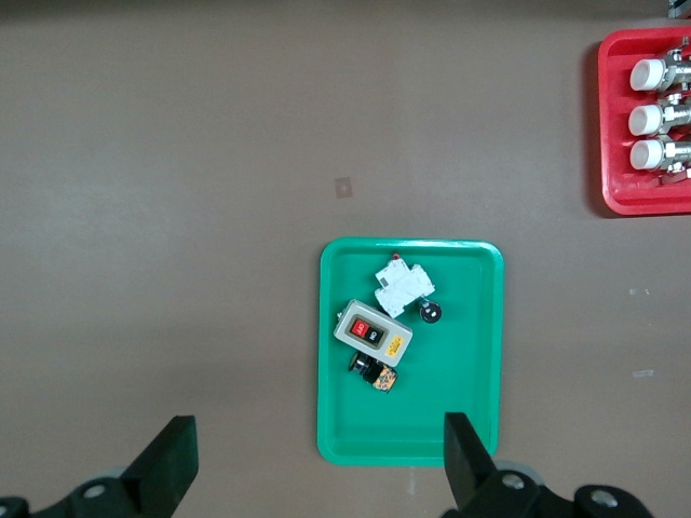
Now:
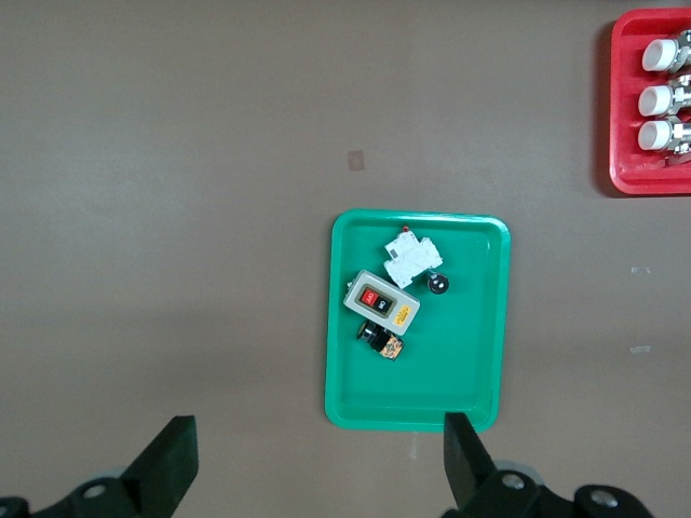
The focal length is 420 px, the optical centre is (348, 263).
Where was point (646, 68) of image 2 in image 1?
[634, 88]
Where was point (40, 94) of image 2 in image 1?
[21, 129]
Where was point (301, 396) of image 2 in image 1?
[293, 431]
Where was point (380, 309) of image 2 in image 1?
[371, 340]
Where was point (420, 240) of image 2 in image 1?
[411, 267]
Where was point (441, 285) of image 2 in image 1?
[433, 314]
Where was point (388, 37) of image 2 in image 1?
[372, 62]
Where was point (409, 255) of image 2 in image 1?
[400, 283]
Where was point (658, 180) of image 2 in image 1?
[652, 200]
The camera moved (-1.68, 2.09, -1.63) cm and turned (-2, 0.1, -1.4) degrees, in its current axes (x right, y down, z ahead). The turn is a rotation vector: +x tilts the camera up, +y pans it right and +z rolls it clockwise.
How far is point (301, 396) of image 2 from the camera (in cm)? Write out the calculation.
Match in image 1: (293, 431)
Lens distortion: small
Corrected for the turn = (293, 431) rotated by (2, -0.1, 1.4) degrees = (289, 413)
Shift in y = 413 - 396 = 17 px
Pixels from centre = 413 - 263 = 150 px
Depth = (focal length × move down - pixels from centre × move ahead) / shift = (420 × 2.09 - 150 × (-1.63)) / 17 = (877.8 - (-244.5)) / 17 = 1122.3 / 17 = 66.0 cm
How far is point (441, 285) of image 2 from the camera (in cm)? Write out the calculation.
Match in image 1: (433, 314)
Lens distortion: small
Corrected for the turn = (433, 314) rotated by (2, -0.1, 1.4) degrees = (431, 301)
Shift in y = 301 - 285 = 16 px
Pixels from centre = 301 - 263 = 38 px
Depth = (focal length × move down - pixels from centre × move ahead) / shift = (420 × 2.09 - 38 × (-1.63)) / 16 = (877.8 - (-61.94)) / 16 = 939.74 / 16 = 58.7 cm
